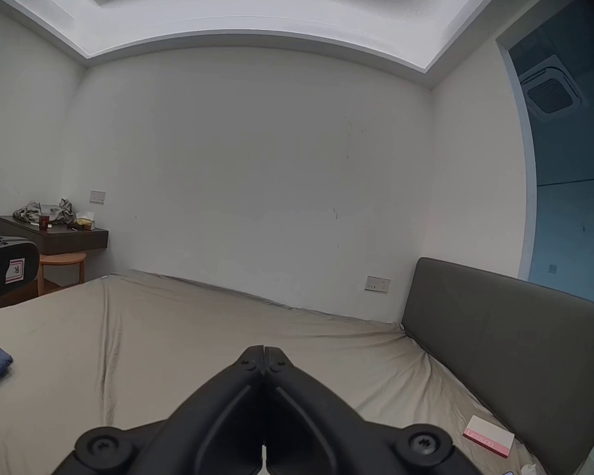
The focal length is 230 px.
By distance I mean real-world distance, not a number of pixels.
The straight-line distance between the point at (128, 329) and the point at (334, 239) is 1.3 metres.
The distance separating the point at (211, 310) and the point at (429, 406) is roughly 1.1 metres.
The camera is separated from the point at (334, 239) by 1.5 metres.
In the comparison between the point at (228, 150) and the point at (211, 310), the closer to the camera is the point at (211, 310).
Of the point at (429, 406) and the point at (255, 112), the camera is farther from the point at (255, 112).
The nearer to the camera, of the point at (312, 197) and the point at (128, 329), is the point at (128, 329).
